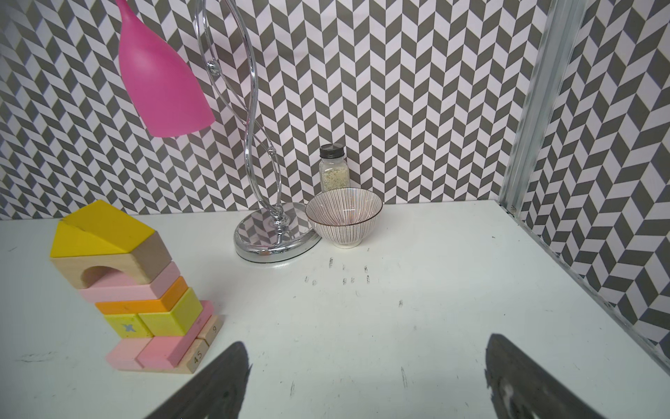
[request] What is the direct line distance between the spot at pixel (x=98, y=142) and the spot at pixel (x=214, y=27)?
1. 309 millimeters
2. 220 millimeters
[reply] 1
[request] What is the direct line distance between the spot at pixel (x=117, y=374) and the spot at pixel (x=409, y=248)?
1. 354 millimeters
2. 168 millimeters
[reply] 1
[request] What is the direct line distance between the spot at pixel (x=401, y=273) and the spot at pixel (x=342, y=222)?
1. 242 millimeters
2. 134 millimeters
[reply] 2
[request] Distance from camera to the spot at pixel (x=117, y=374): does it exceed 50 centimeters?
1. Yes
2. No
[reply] 2
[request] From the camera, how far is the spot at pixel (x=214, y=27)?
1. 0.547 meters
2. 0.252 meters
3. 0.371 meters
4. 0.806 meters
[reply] 3
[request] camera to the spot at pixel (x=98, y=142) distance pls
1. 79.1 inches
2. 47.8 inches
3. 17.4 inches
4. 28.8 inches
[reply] 3
